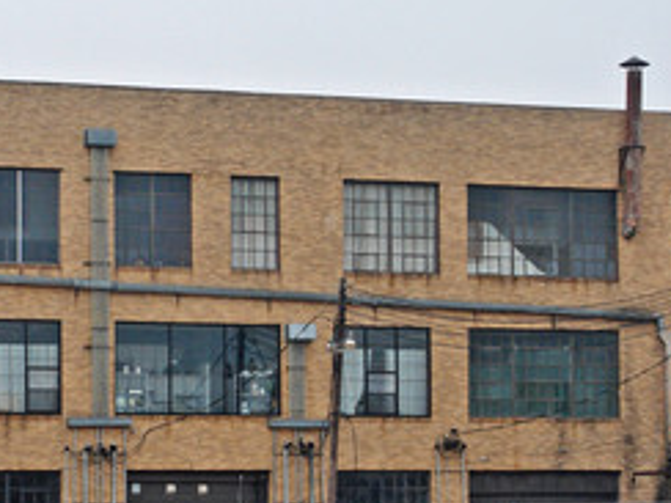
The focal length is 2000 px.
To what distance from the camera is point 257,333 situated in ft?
183

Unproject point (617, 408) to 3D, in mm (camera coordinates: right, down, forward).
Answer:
(8173, 4583, 59286)

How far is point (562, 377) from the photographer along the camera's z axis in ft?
193

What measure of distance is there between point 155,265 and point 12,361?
15.9ft

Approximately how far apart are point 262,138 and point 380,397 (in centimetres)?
804

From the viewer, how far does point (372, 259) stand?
5727 centimetres

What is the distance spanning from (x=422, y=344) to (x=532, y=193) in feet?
18.8

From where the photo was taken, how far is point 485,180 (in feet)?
192

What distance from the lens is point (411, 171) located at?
57636mm

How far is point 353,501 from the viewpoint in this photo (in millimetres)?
56433

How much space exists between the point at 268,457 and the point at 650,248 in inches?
526

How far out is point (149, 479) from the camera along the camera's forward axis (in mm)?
54200

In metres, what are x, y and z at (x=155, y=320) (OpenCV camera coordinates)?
(-4.91, 1.87, 54.50)

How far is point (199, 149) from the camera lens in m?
55.6

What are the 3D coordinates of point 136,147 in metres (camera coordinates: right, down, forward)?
(-5.48, -2.88, 54.93)

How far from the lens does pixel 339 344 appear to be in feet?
165

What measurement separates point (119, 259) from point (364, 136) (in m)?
8.08

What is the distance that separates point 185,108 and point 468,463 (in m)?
12.8
